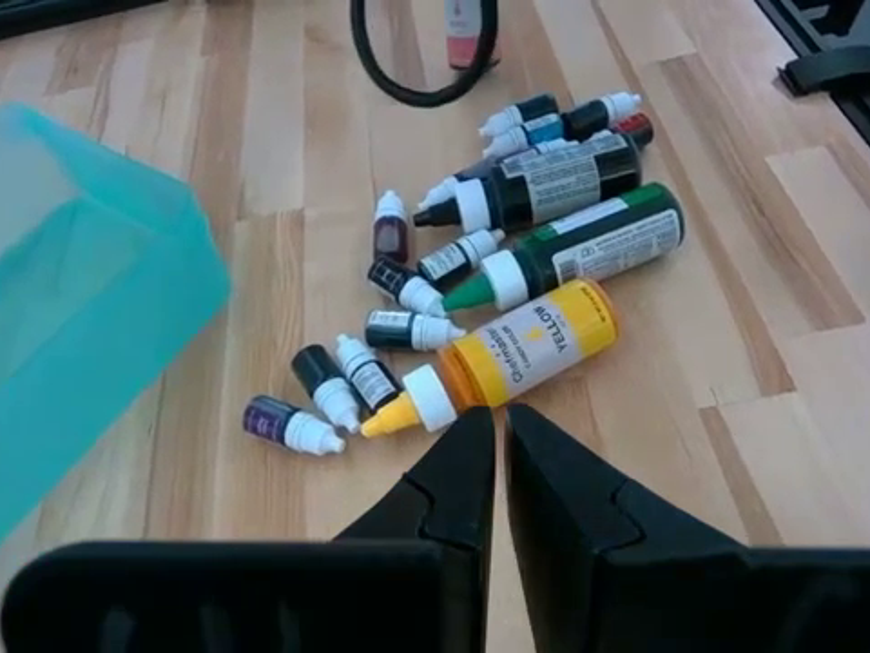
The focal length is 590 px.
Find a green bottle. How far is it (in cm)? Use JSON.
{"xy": [595, 243], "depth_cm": 27.2}
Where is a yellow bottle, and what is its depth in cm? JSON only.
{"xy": [493, 363], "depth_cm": 24.7}
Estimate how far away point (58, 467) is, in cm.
28.0
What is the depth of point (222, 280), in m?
0.320
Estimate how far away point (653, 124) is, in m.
0.352
